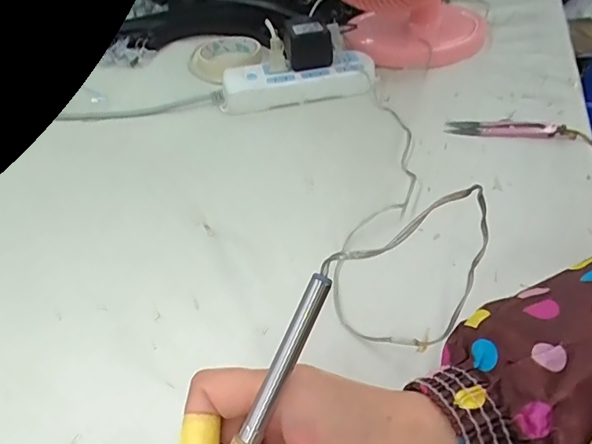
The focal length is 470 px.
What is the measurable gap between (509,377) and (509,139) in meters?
0.318

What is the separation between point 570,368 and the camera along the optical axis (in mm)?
213

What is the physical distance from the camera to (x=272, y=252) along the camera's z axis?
0.373m

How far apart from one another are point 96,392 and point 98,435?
0.096 feet

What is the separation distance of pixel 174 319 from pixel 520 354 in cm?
22.6

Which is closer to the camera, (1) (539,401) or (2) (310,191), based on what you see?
(1) (539,401)

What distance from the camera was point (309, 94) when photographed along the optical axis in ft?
1.886

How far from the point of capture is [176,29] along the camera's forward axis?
75.0cm

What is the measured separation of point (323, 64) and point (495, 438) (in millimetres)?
482

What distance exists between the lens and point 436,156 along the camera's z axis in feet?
1.534

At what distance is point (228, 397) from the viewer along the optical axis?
19.7 centimetres

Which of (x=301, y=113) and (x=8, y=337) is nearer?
(x=8, y=337)

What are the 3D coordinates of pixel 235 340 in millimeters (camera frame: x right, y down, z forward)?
(-40, 80, 319)

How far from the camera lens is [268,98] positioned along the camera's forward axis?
0.568 m

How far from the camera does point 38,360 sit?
32.2cm

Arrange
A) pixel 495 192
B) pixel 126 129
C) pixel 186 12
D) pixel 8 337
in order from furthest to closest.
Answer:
1. pixel 186 12
2. pixel 126 129
3. pixel 495 192
4. pixel 8 337

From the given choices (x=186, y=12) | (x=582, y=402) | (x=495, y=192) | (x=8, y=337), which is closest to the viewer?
(x=582, y=402)

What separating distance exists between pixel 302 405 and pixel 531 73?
51.0 cm

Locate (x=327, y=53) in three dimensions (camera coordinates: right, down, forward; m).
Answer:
(0.038, -0.203, 0.572)

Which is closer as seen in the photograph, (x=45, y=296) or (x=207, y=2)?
(x=45, y=296)

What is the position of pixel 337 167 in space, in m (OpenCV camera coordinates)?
(0.040, -0.053, 0.464)

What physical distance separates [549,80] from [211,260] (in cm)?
44.2

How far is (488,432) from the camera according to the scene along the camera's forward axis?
203mm
